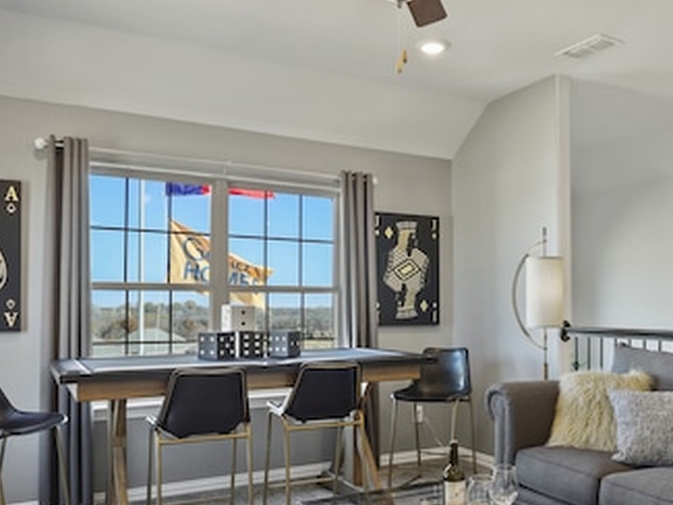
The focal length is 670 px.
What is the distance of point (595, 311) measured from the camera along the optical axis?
21.1 ft

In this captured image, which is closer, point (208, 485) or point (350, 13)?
point (350, 13)

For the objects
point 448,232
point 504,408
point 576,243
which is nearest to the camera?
point 504,408

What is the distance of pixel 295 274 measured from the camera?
5.08m

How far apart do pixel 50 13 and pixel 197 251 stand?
64.4 inches

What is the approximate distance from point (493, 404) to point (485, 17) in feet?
6.88

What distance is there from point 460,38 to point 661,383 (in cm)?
226

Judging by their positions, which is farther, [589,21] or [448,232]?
[448,232]

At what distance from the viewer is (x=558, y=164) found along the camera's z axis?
4394 millimetres

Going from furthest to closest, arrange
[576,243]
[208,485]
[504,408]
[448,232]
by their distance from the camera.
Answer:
[576,243] → [448,232] → [208,485] → [504,408]

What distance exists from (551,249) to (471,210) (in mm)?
1049

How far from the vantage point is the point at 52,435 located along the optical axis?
4.02 metres

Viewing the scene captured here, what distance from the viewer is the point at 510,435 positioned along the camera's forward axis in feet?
10.9

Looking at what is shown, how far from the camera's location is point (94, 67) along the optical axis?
4298 millimetres

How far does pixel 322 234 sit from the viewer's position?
5.22 m

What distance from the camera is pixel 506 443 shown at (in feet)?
11.0

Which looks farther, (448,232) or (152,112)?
(448,232)

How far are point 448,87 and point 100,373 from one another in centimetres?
306

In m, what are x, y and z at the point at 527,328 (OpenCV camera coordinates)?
(1.35, 0.54, 4.56)

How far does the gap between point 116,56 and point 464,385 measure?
3.02 metres

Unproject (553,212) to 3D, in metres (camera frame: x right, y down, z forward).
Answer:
(1.47, -0.27, 4.39)

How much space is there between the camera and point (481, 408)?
5072 mm

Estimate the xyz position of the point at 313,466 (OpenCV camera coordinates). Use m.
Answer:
(-0.15, 1.56, 4.79)
